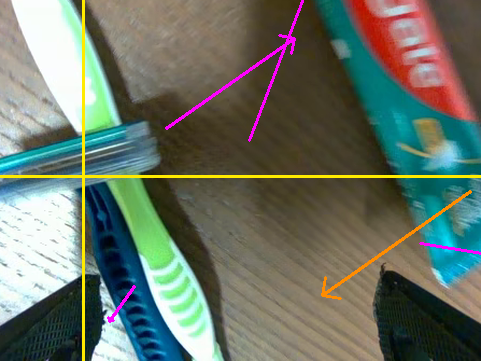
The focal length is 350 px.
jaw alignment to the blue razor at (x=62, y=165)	41 millimetres to the left and 34 millimetres up
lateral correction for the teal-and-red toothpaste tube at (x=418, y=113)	right
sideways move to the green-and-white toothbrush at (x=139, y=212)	24 millimetres to the left
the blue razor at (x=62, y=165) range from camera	88 millimetres
